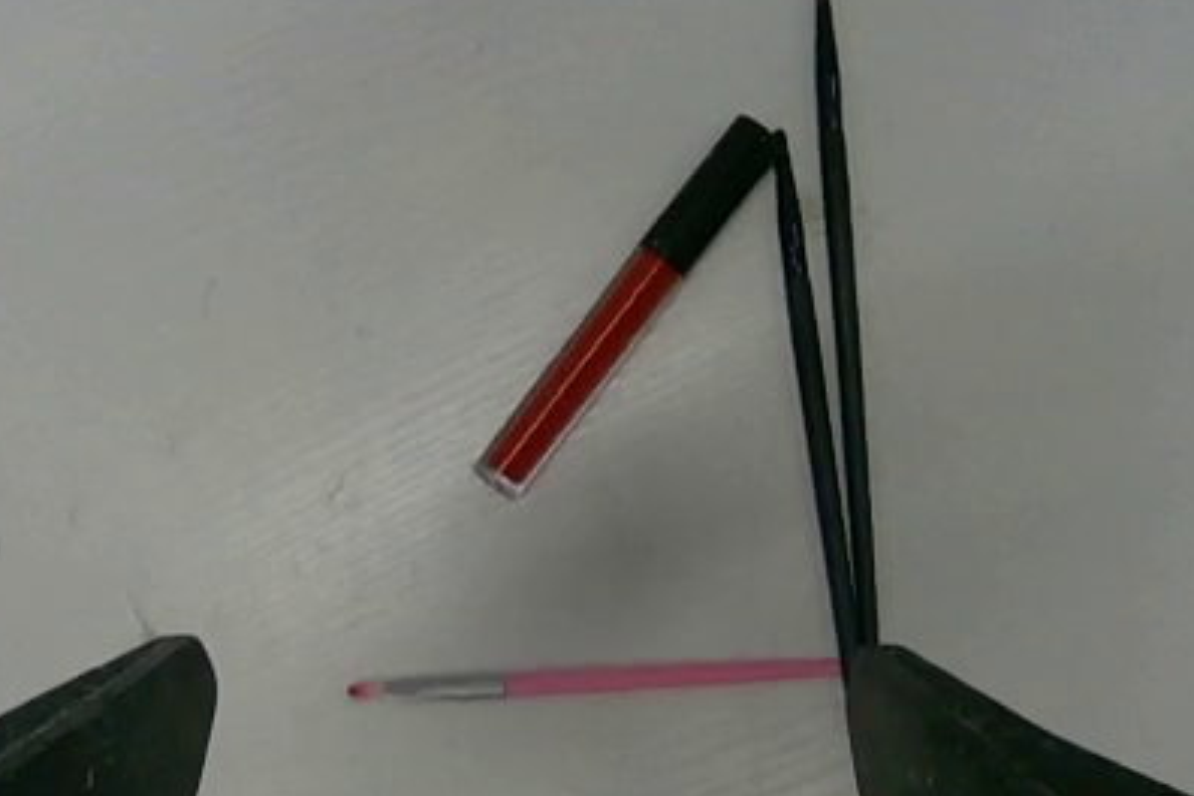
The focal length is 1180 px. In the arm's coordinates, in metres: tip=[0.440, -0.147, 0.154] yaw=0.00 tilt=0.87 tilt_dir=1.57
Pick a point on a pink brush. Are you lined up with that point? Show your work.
Pink brush: at (728, 670)
Where the gripper would land if it went straight down: (554, 594)
Gap right in the picture ≈ 0.042 m
Gap up in the picture ≈ -0.018 m
Picture right, in the arm's axes = (cos(yaw), sin(yaw)) = (cos(0.00), sin(0.00)) = (1.000, 0.000)
Picture up, in the arm's axes = (-sin(yaw), cos(yaw)) = (0.000, 1.000)
Move = gap right × picture right + gap up × picture up = 0.042 × (1.000, 0.000) + (-0.018) × (0.000, 1.000) = (0.042, -0.018) m
Goal = tip + move = (0.440, -0.147) + (0.042, -0.018) = (0.482, -0.165) m
Length of the move = √(0.042² + (-0.018)²) = 0.046 m
Lined up (within 0.02 m)? 0.046 ≥ 0.02, so no
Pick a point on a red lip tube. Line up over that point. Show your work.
Red lip tube: at (737, 164)
Where the gripper would land if it went straight down: (554, 594)
Gap right in the picture ≈ 0.042 m
Gap up in the picture ≈ 0.099 m
Picture right, in the arm's axes = (cos(yaw), sin(yaw)) = (cos(0.00), sin(0.00)) = (1.000, 0.000)
Picture up, in the arm's axes = (-sin(yaw), cos(yaw)) = (0.000, 1.000)
Move = gap right × picture right + gap up × picture up = 0.042 × (1.000, 0.000) + 0.099 × (0.000, 1.000) = (0.042, 0.099) m
Goal = tip + move = (0.440, -0.147) + (0.042, 0.099) = (0.482, -0.048) m
Length of the move = √(0.042² + 0.099²) = 0.108 m
Lined up already (within 0.02 m)? 0.108 ≥ 0.02, so no
